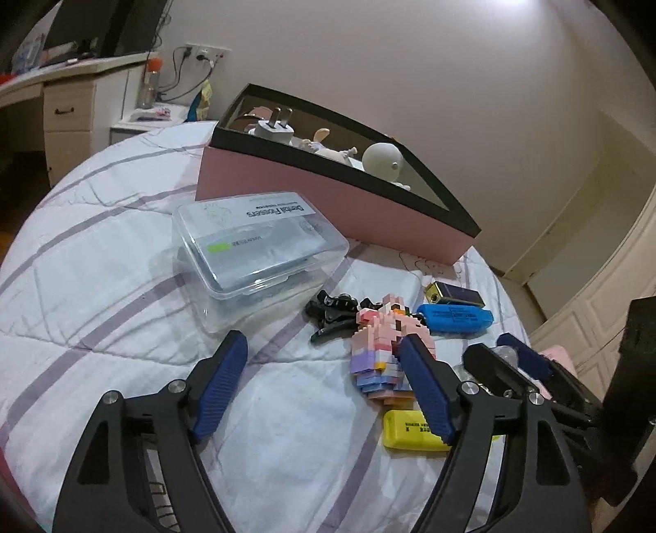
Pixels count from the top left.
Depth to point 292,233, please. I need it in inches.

It's 5.1 inches away.

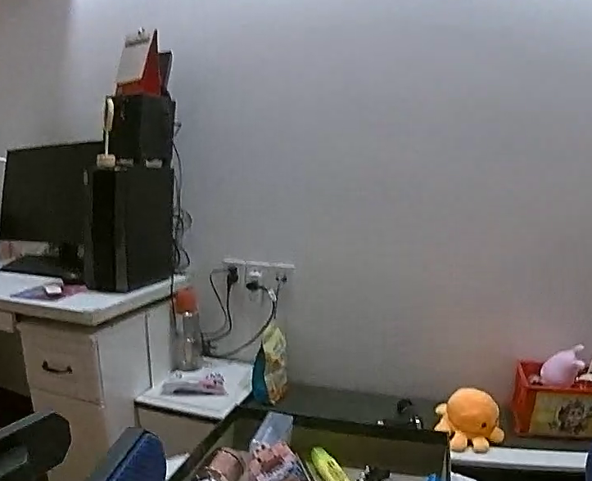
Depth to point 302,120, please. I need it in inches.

It's 61.6 inches away.

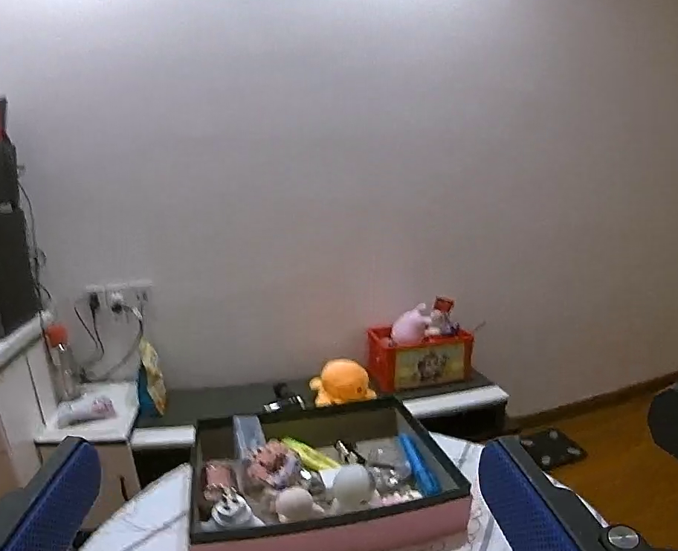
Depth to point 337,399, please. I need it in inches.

It's 52.8 inches away.

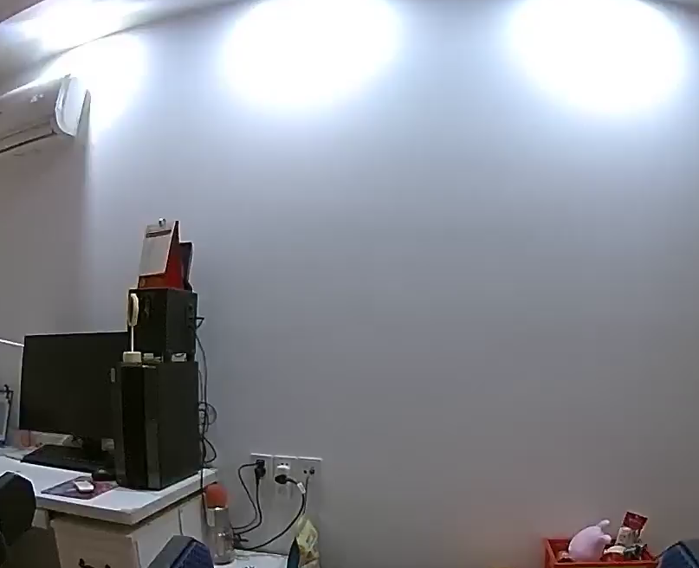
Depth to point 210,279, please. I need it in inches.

It's 71.3 inches away.

